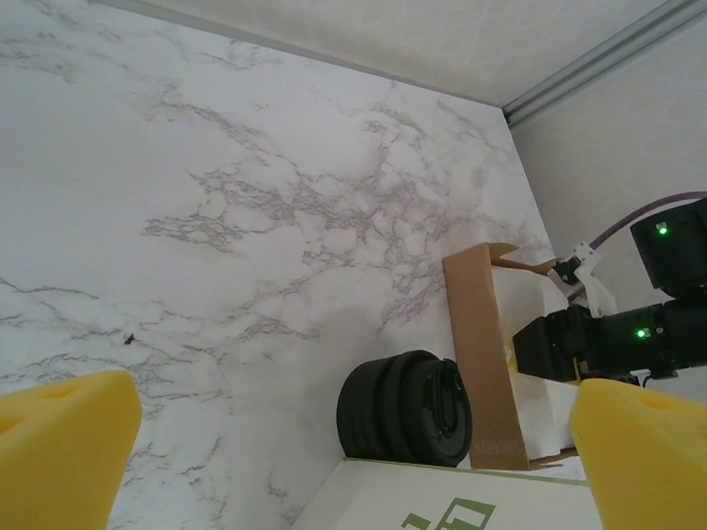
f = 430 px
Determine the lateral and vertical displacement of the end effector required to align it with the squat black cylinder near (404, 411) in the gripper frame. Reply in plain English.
0.031 m to the right and 0.149 m down, then it's aligned.
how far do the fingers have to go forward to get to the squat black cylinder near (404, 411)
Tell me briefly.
0.129 m from the fingertips.
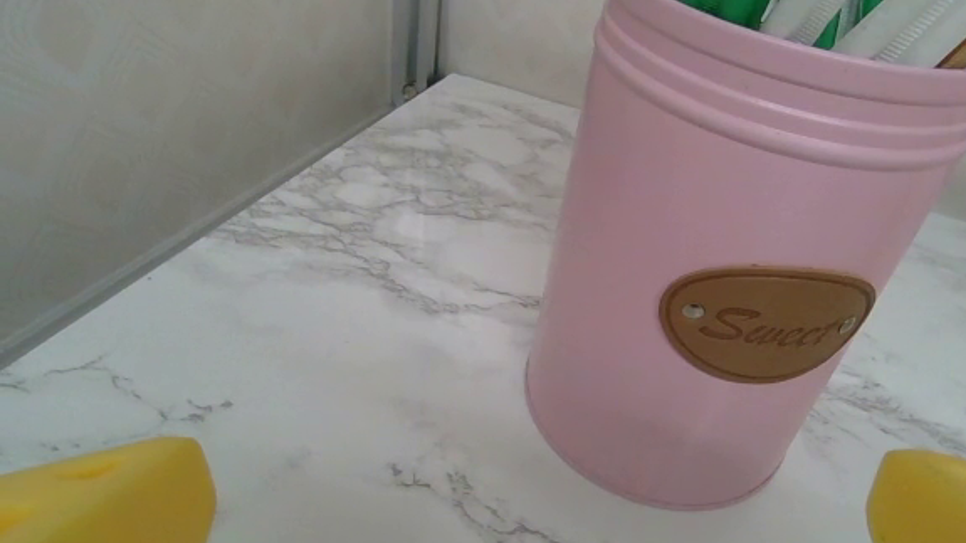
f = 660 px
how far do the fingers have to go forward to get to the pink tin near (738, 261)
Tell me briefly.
0.075 m from the fingertips.
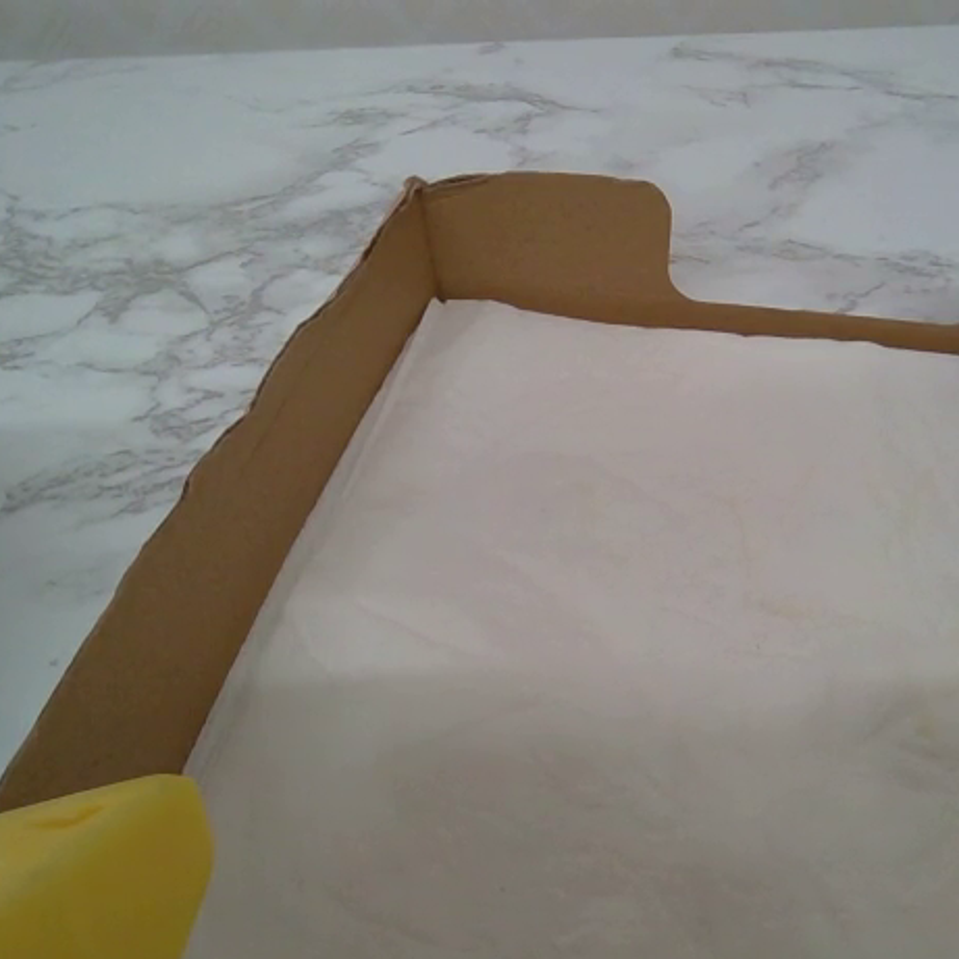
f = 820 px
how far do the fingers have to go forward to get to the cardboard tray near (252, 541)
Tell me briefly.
0.064 m from the fingertips.
